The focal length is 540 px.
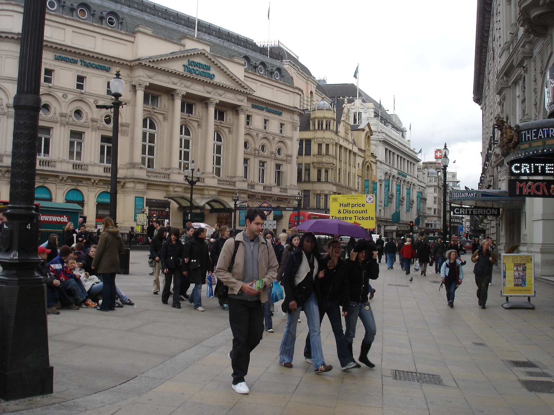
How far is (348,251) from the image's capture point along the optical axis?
12.0m

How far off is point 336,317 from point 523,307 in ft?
30.8

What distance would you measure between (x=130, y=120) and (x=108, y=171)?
491 centimetres

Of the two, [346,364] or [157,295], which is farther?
[157,295]

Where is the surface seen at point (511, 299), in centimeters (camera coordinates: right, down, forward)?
(713, 281, 1659)

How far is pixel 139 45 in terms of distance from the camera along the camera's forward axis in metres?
46.7

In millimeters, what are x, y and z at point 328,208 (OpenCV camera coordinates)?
(6685, 113, 71312)

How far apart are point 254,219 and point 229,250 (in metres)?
0.47

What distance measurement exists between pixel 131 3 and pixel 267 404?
52.4 meters

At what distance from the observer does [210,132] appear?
52.7 meters

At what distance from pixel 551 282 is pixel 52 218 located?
971 inches

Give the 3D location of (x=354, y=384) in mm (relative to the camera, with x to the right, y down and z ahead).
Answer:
(976, 2219, 6840)

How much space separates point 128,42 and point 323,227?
43.3 meters

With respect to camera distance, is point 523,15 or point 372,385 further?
point 523,15

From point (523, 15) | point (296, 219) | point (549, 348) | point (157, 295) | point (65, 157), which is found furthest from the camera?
point (296, 219)

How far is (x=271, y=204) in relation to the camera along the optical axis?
60281mm

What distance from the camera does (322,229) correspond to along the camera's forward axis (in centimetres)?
828

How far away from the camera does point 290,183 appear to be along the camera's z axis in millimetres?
63125

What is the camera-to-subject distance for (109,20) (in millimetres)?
46844

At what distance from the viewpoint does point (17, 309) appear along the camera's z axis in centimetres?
541

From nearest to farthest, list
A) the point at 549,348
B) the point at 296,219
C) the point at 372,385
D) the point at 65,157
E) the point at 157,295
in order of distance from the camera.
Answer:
the point at 372,385 < the point at 549,348 < the point at 157,295 < the point at 65,157 < the point at 296,219

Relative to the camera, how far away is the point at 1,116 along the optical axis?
40125mm
